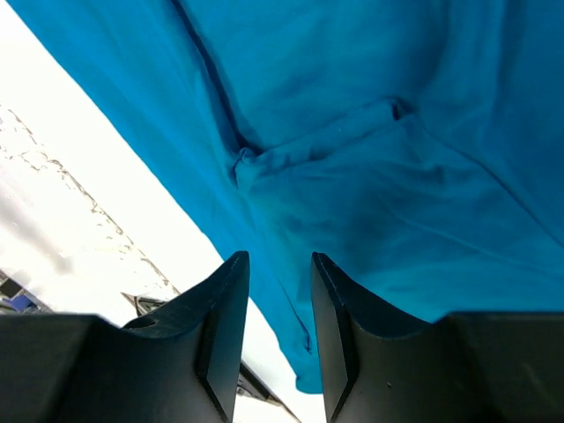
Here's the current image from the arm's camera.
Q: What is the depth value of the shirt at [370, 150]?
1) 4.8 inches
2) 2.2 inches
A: 1)
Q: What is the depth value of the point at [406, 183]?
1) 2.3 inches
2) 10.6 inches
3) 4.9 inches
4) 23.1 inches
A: 3)
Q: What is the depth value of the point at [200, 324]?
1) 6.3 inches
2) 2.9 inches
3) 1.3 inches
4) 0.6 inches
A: 2)
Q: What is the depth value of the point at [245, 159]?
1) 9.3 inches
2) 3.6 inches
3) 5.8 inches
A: 3)
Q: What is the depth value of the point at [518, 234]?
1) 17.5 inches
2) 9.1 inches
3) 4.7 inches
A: 3)
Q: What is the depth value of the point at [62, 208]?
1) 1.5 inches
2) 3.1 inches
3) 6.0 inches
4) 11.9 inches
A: 4)
